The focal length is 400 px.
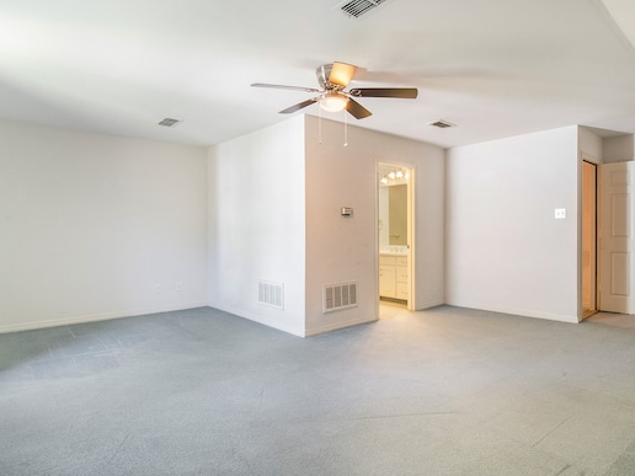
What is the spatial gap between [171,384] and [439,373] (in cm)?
225

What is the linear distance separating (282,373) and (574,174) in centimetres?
453

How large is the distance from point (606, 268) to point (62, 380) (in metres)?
6.87

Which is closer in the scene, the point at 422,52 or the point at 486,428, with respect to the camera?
the point at 486,428

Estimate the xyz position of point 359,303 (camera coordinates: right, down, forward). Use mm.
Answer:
(558, 855, 5225)

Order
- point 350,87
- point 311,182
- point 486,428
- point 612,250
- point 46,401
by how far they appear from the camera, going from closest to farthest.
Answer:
point 486,428, point 46,401, point 350,87, point 311,182, point 612,250

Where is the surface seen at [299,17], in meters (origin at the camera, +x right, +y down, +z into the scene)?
(-0.11, -1.39, 2.52)

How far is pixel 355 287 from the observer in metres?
5.17

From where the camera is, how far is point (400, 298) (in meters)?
6.74

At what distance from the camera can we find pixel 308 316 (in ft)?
15.4

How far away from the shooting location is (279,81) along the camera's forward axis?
3.59 meters

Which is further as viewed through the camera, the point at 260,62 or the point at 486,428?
the point at 260,62

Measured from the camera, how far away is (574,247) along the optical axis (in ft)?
17.1

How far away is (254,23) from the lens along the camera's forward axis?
259cm

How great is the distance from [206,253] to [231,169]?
1.52 metres

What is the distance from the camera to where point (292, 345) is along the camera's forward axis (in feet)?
14.1

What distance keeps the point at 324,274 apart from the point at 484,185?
3.09m

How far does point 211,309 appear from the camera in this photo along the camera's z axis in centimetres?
627

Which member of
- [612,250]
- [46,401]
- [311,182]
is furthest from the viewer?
[612,250]

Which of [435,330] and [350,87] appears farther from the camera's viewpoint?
[435,330]

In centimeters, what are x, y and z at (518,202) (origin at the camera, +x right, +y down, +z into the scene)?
(292, -52, 575)

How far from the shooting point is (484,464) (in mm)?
2105

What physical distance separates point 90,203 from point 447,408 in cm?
515
